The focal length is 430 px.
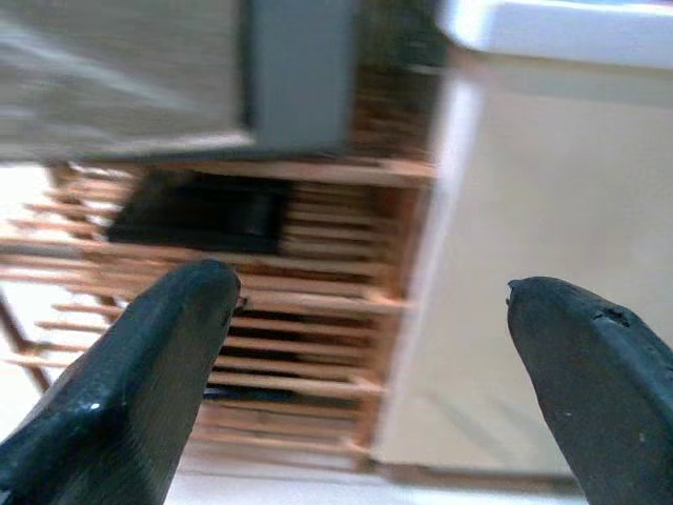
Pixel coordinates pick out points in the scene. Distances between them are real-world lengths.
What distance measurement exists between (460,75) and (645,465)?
35.6 cm

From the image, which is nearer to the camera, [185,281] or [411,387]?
[185,281]

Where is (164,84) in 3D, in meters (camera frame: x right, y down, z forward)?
(-0.152, -0.143, 0.373)

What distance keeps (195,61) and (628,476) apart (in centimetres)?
39.7

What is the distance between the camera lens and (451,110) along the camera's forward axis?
38.6cm

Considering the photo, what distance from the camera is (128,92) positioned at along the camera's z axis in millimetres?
370

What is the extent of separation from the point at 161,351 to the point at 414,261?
0.452 m

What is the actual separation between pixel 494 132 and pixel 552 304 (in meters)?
0.344

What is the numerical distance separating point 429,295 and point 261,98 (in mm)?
304

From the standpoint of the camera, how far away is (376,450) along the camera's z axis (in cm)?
77.3

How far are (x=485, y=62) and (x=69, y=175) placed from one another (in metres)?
0.786

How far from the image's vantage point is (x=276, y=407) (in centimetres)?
85.4

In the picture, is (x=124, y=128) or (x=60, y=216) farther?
(x=60, y=216)

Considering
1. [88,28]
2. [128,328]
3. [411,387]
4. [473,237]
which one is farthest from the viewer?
[411,387]

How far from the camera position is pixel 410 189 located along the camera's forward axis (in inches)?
18.24

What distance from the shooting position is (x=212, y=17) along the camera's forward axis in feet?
1.151

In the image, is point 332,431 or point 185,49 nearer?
point 185,49

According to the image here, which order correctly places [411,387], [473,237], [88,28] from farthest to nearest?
[411,387], [473,237], [88,28]

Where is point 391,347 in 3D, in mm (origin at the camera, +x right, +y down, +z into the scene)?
(79, 144, 615)

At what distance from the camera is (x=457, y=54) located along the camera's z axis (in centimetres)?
35.4

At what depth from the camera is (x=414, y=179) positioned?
0.444m

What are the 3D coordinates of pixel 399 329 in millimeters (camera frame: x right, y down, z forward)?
(86, 113, 587)

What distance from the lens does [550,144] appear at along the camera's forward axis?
393 mm
